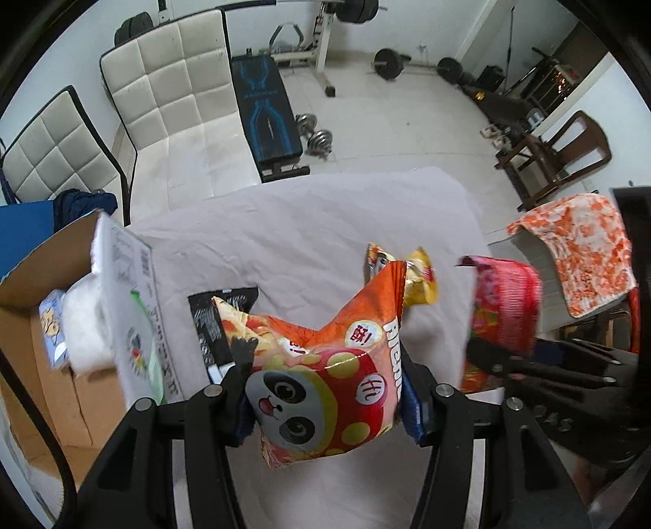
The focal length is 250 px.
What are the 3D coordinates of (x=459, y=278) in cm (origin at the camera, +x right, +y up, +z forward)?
(18.3, -0.3, 31.2)

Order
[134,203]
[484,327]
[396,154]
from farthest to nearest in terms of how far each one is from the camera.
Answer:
[396,154] > [134,203] > [484,327]

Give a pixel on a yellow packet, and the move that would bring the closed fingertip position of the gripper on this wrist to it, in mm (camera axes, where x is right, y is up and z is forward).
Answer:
(419, 281), offset (98, 29, 121)

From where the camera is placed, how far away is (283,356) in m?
0.07

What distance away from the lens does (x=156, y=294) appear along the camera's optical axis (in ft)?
0.76

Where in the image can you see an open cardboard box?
(37, 326)

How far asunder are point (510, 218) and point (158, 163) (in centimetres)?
194.9

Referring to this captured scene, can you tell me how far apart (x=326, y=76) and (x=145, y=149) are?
4.660 ft

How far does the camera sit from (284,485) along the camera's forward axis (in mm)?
216

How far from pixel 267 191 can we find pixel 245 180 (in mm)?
407

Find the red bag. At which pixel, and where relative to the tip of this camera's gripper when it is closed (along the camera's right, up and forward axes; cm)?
(503, 309), offset (11.5, 1.3, 0.2)

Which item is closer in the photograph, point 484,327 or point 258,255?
point 484,327

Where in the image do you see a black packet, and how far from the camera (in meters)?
[209, 325], 0.241 meters

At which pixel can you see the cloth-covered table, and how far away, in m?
(305, 228), 0.288 m

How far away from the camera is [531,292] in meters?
0.13

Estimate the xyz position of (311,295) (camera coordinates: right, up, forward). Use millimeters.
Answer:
(-17, -21, 274)

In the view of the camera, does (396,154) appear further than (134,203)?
Yes

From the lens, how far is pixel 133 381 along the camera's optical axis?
0.14 meters

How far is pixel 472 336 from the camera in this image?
150 millimetres

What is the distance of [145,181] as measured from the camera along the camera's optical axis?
23.51 inches

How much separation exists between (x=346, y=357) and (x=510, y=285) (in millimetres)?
132

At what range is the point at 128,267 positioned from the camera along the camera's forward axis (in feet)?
0.59
